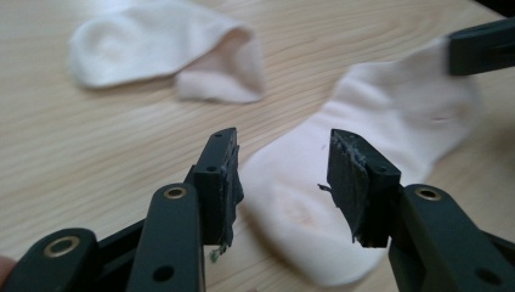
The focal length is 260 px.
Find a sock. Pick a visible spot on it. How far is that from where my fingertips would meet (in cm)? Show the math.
Where the fingertips would meet: pixel (280, 163), depth ≈ 11.4 cm
Sock: pixel (167, 38), depth ≈ 19.3 cm
Forward = object depth − fingertip depth = 19.3 − 11.4 = 7.9 cm
Right of the fingertips ≈ -7.6 cm
Down from the fingertips ≈ -8.7 cm
Straight-line distance = √(forward² + right² + down²) = √(7.9² + (-7.6)² + (-8.7)²) = 14.0 cm
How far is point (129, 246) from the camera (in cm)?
6.9
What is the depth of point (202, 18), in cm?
19.1
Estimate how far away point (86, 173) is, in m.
0.137
